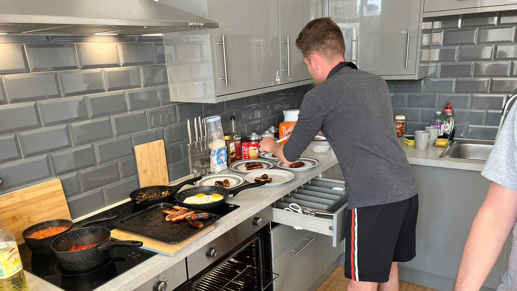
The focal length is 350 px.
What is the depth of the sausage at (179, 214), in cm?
145.0
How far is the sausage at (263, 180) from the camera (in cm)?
185.5
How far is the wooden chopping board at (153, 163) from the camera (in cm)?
186.7
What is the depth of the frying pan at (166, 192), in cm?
168.5
